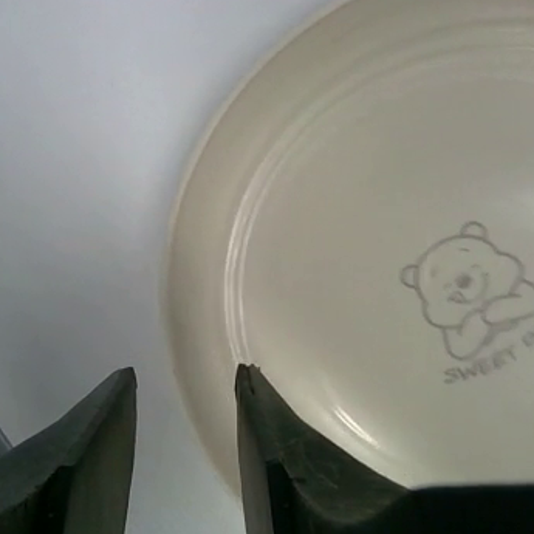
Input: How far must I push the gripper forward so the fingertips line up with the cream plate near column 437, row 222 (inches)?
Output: 2.5 inches
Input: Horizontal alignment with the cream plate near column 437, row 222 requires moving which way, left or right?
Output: right
